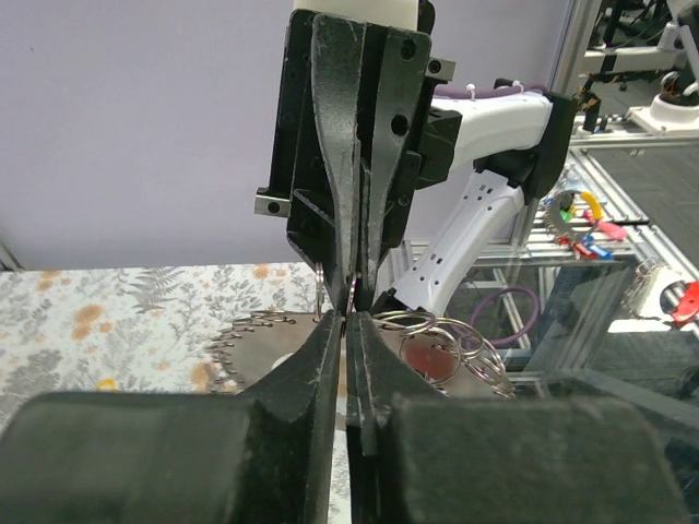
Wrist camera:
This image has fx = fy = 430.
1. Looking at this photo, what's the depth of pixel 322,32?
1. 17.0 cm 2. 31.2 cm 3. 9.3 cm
1. 17.0 cm
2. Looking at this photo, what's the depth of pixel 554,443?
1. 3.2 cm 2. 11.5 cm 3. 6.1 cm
1. 3.2 cm
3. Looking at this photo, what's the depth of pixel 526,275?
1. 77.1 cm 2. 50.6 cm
1. 77.1 cm
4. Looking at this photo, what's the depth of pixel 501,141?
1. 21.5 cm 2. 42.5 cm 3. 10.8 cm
2. 42.5 cm
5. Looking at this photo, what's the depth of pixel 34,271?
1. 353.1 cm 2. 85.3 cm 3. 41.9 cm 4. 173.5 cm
2. 85.3 cm
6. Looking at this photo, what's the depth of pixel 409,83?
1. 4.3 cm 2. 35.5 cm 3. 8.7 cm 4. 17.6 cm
4. 17.6 cm
